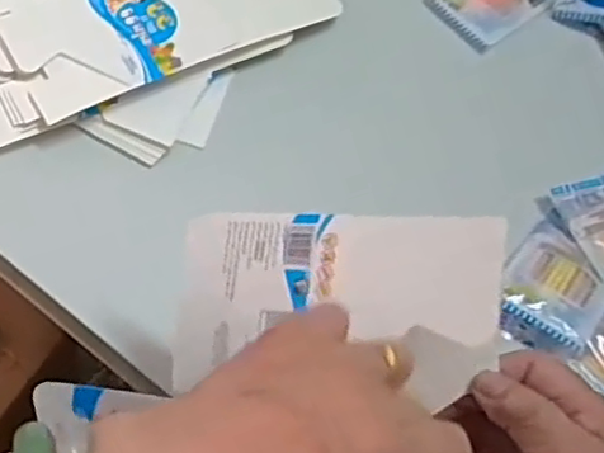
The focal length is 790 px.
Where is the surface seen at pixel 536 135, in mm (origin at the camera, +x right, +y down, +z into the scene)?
(161, -64, 652)

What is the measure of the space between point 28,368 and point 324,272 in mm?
419

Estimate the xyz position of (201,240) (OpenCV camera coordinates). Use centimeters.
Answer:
(-5.5, 0.7, 42.6)

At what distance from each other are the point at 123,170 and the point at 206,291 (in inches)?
7.45

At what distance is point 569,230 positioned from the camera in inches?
24.52

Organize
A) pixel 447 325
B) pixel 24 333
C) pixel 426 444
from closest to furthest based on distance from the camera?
pixel 426 444
pixel 447 325
pixel 24 333

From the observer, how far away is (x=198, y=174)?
58.6cm

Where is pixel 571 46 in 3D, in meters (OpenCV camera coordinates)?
(0.196, -0.136, 0.702)

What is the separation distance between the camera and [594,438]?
406 mm

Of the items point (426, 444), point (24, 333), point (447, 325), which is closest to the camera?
point (426, 444)

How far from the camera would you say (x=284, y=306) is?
401 mm

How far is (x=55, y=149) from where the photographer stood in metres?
0.567

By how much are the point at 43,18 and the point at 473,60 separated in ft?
1.081

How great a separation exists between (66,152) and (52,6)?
114mm

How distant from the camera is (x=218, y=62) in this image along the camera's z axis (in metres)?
0.609

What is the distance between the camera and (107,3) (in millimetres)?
601

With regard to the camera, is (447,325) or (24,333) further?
(24,333)

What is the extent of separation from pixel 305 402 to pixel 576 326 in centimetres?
31.5

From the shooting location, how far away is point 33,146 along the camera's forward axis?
1.847 ft

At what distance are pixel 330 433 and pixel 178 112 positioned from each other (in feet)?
1.131

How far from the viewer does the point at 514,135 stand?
25.26 inches
